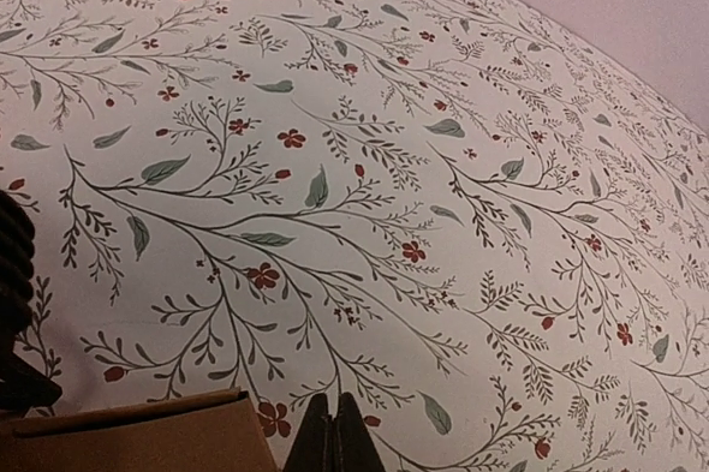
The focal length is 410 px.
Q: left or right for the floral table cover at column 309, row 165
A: Left
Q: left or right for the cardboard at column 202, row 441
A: Left
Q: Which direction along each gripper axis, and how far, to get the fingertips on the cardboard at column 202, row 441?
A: 1.7 in to the left, then 1.4 in down, then 0.4 in forward
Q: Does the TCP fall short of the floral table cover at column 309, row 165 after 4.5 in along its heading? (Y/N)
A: Y
